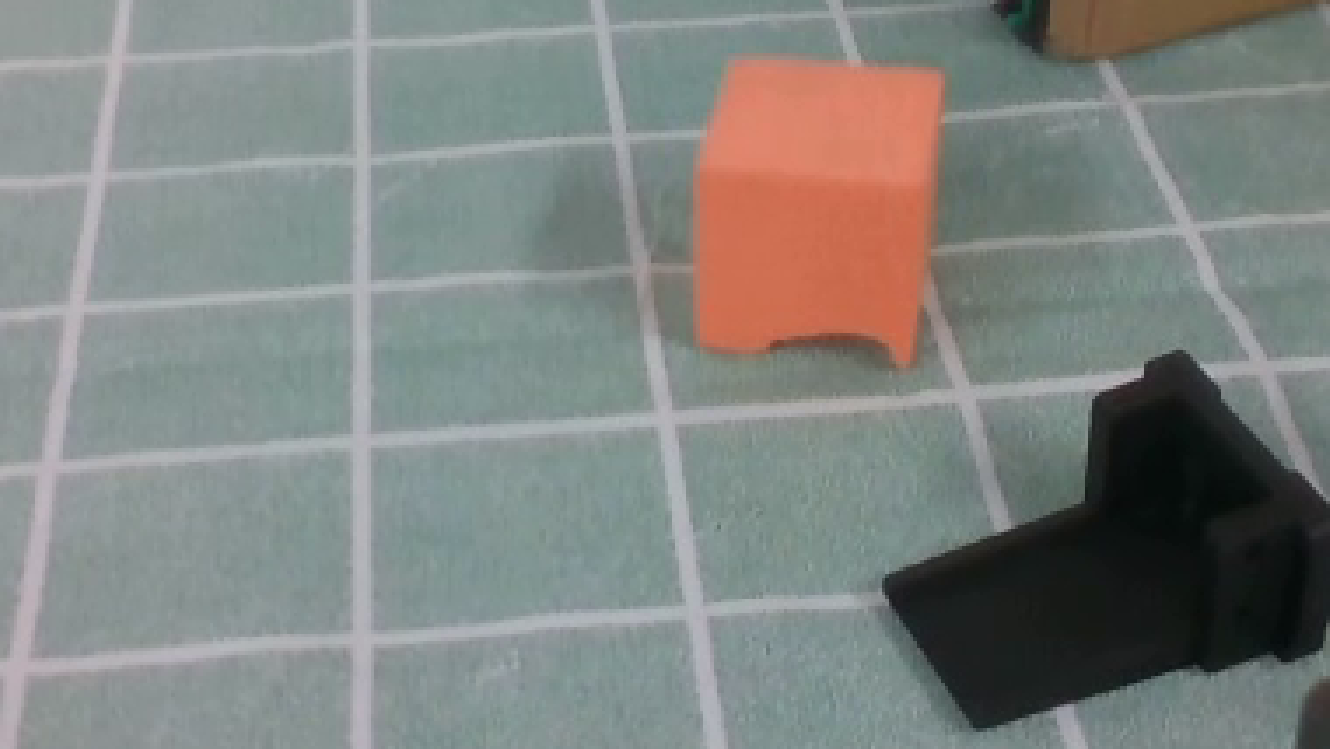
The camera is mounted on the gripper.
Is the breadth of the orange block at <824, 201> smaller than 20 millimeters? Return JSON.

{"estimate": false}

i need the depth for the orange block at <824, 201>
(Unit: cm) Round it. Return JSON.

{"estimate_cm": 33}

